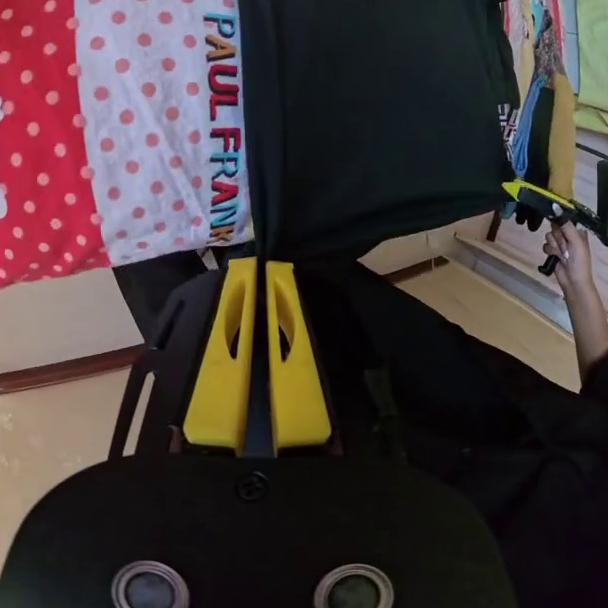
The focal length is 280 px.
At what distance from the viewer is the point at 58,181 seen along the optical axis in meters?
0.109

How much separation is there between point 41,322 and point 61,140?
91.3 cm

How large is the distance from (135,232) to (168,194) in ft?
0.114

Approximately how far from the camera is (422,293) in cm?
142.6

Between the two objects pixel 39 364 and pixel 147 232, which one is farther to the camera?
pixel 39 364

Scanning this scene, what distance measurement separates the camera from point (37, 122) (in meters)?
0.083

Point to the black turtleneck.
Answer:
(371, 67)

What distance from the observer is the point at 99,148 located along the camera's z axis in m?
0.114

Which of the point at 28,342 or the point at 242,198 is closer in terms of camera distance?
the point at 242,198

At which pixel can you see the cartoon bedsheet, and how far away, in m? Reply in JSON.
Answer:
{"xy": [31, 108], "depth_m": 0.077}

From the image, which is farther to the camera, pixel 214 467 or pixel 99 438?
pixel 99 438

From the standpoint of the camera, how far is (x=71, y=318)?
28.13 inches

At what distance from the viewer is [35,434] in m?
0.565

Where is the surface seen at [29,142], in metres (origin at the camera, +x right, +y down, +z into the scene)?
(-0.145, -0.083, 0.086)

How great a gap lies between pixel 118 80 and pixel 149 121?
1.22 inches

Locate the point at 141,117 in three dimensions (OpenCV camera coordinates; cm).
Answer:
(-9.0, -10.4, 11.9)

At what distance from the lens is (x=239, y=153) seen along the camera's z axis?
0.557 ft

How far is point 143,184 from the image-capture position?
0.142 meters

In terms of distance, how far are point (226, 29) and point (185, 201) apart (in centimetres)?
11.7
